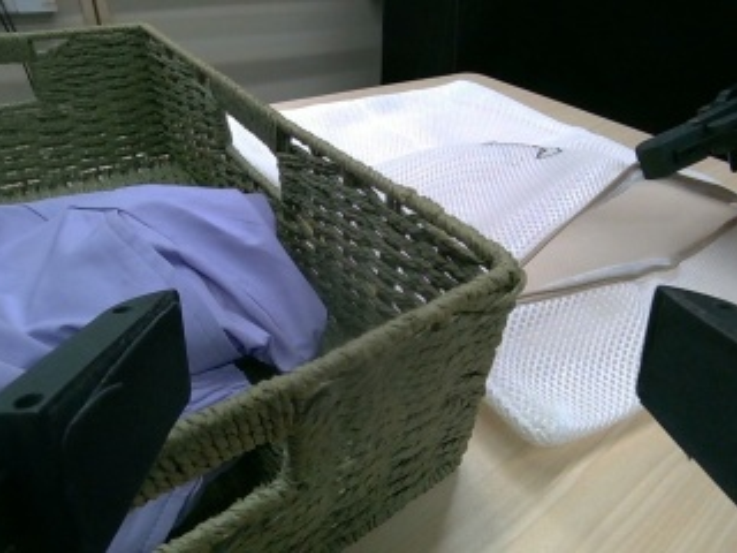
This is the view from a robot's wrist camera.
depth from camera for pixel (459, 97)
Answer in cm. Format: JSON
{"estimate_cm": 64.7}

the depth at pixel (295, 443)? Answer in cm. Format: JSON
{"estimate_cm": 13.4}

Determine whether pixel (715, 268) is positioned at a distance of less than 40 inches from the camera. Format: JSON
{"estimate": true}

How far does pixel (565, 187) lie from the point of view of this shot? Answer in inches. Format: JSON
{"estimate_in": 15.5}

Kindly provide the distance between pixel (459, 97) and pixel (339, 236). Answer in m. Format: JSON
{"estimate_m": 0.480}

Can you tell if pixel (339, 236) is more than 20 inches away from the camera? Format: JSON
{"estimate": false}

